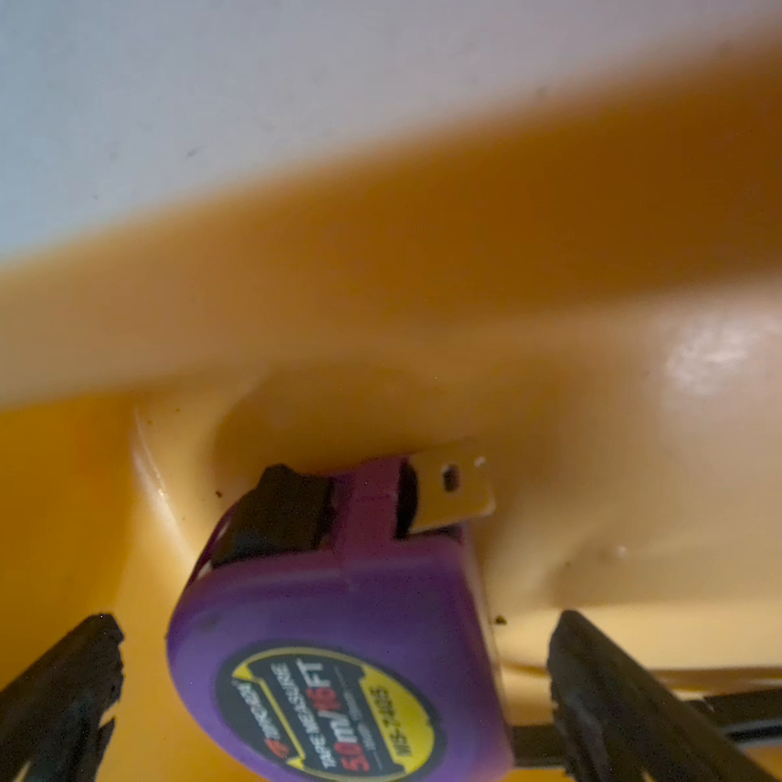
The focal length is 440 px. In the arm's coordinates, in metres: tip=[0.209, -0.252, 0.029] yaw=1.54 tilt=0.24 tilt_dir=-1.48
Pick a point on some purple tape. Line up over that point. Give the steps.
Purple tape: at (327, 704)
Going straight down, the gripper lands at: (336, 632)
Error right in the picture ≈ 0.001 m
Error up in the picture ≈ 0.001 m
Picture right, in the arm's axes = (cos(yaw), sin(yaw)) = (cos(1.54), sin(1.54)) = (0.031, 1.000)
Picture up, in the arm's axes = (-sin(yaw), cos(yaw)) = (-1.000, 0.031)
Move = error right · picture right + error up · picture up = 0.001 · (0.031, 1.000) + 0.001 · (-1.000, 0.031) = (-0.001, 0.001) m
New position = tip + move = (0.209, -0.252) + (-0.001, 0.001) = (0.208, -0.251) m
Distance to move = √((-0.001)² + 0.001²) = 0.001 m
Lined up before the move (within 0.02 m)? 0.001 < 0.02, so yes
